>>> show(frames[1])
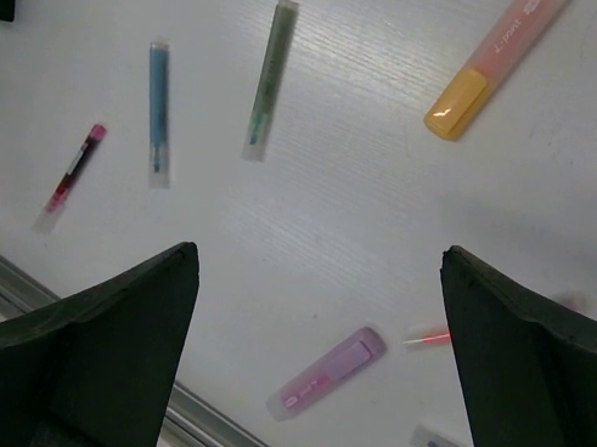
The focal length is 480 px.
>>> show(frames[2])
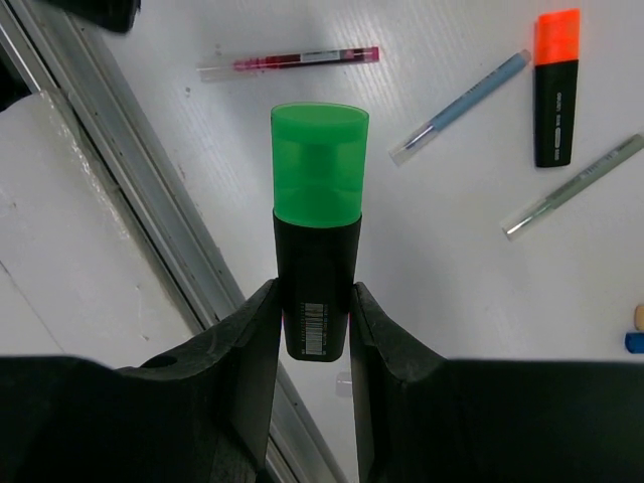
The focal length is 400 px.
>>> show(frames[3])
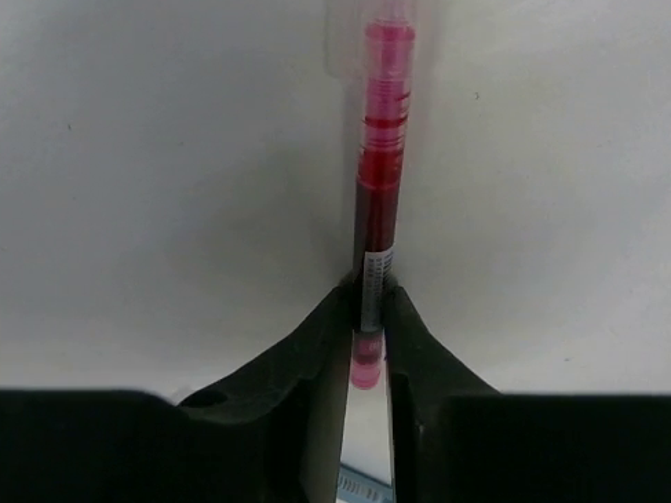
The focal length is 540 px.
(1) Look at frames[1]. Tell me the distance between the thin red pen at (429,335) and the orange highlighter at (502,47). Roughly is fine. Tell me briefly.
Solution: 0.20m or so.
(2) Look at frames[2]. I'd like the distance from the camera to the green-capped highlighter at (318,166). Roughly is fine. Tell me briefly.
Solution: I'd say 0.10m.
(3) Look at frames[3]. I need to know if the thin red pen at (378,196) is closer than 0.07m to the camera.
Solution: Nope
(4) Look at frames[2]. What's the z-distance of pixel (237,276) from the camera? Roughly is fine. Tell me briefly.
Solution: That's 0.36m.
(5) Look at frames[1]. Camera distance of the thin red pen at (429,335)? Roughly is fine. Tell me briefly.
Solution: Around 0.33m.
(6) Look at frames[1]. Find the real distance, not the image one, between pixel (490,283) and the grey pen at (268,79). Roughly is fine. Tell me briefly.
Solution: They're about 0.28m apart.
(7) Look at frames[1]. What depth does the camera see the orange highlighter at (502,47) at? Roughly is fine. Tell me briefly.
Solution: Roughly 0.26m from the viewpoint.
